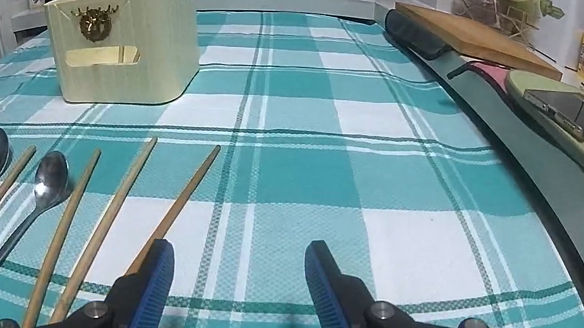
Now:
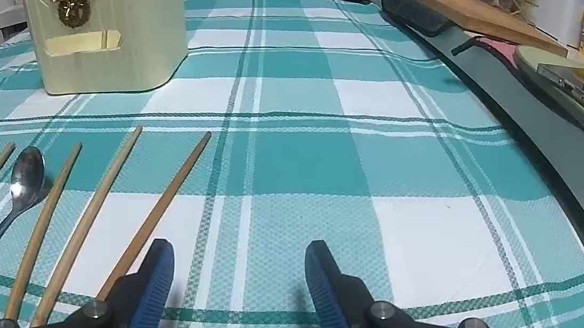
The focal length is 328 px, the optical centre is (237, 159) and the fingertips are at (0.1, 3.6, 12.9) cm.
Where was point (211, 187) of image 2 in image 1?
[219, 195]
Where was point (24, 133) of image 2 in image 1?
[44, 138]
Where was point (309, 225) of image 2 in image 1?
[304, 231]
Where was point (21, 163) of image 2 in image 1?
[44, 165]
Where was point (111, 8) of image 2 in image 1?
[130, 25]
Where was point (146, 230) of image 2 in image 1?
[161, 231]
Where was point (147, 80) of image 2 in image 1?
[161, 93]
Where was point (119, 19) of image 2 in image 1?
[137, 36]
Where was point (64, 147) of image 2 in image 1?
[84, 153]
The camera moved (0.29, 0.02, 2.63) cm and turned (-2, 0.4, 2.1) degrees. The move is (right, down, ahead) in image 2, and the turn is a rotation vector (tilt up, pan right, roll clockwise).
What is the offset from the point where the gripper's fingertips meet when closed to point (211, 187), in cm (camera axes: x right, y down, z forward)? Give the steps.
Same point in image 1: (219, 195)
Lens distortion: small
Without the rotation = (219, 195) rotated by (2, -0.4, -2.1) degrees = (218, 184)
Shift in x = 218 − 211 = 7 px, too small to triangulate
Estimated depth ≈ 20.3 cm
Right of the camera = (x − centre x) × depth ÷ focal length = (211 − 237) × 20.3 ÷ 328 = -1.6 cm
Down from the camera = (y − centre y) × depth ÷ focal length = (187 − 159) × 20.3 ÷ 328 = 1.7 cm
Offset = (right, down, depth) − fingertips = (-1.6, 1.7, 20.3) − (0.1, 3.6, 12.9) = (-1.7, -1.9, 7.4) cm
Between the fingers? no
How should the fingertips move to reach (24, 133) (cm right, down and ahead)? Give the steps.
Same point in image 1: (44, 138)
Lens distortion: too large to triangulate
Estimated depth ≈ 26.7 cm
Right of the camera ≈ -20.5 cm
Down from the camera ≈ -2.5 cm
Offset = (right, down, depth) − fingertips = (-20.5, -2.5, 26.7) − (0.1, 3.6, 12.9) = (-20.6, -6.1, 13.8) cm
Between the fingers? no
